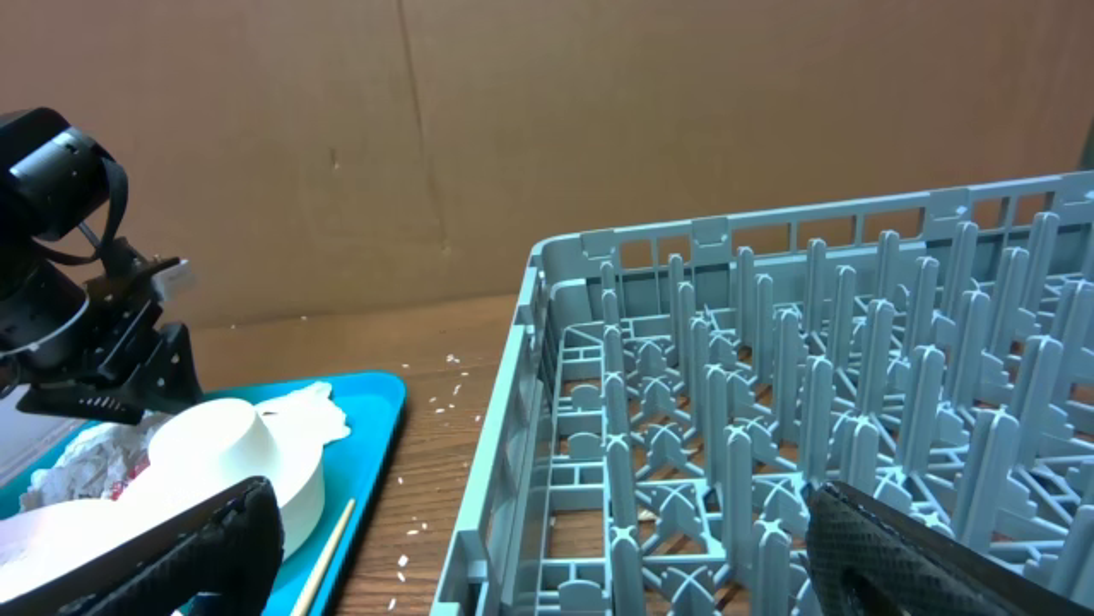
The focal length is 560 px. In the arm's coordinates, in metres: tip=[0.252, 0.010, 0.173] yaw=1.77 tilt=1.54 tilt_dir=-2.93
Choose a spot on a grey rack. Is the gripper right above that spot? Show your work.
Grey rack: at (932, 322)
Going straight down, the gripper lands: below the picture
Offset right in the picture ≈ 0.244 m
Offset up in the picture ≈ 0.263 m
Picture right, in the arm's axes = (cos(yaw), sin(yaw)) = (cos(1.77), sin(1.77)) = (-0.198, 0.980)
Picture up, in the arm's axes = (-sin(yaw), cos(yaw)) = (-0.980, -0.198)
Move = offset right × picture right + offset up × picture up = 0.244 × (-0.198, 0.980) + 0.263 × (-0.980, -0.198) = (-0.306, 0.187) m
Goal = tip + move = (0.252, 0.010) + (-0.306, 0.187) = (-0.054, 0.197) m
Length of the move = √((-0.306)² + 0.187²) = 0.359 m
Lined up (within 0.02 m)? 0.359 ≥ 0.02, so no
